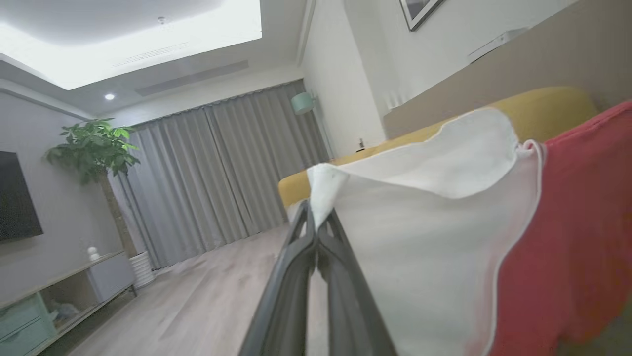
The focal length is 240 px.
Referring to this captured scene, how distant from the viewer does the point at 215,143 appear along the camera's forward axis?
352.3 centimetres

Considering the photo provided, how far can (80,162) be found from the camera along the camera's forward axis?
8.030 feet

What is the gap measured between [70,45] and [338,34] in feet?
8.09

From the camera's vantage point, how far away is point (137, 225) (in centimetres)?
333.4

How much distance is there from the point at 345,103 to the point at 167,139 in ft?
8.53

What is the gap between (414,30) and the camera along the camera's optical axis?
1.62 m

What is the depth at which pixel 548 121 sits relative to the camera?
62.2 cm

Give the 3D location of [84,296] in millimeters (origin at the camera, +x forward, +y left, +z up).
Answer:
(1883, 1910, -896)

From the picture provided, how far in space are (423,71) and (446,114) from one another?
0.58 meters

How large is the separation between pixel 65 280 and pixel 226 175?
2077mm

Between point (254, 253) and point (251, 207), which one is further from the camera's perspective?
point (251, 207)

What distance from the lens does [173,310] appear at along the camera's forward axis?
174.2 cm

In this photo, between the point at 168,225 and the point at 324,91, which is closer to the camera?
the point at 324,91

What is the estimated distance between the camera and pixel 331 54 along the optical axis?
2394mm

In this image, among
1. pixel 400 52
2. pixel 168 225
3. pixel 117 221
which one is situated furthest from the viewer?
pixel 168 225

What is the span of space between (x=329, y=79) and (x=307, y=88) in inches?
40.60

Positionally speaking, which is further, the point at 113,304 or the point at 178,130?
the point at 178,130

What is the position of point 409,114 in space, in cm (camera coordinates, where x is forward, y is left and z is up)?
(160.8, -62.6, 49.3)

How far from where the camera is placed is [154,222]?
338.3 cm

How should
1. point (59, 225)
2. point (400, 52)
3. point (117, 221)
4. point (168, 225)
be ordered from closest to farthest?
point (400, 52), point (59, 225), point (117, 221), point (168, 225)

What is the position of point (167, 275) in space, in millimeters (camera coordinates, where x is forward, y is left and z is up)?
(2840, 1778, -1048)

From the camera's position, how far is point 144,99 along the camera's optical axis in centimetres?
324.9

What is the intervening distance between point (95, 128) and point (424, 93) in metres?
3.29
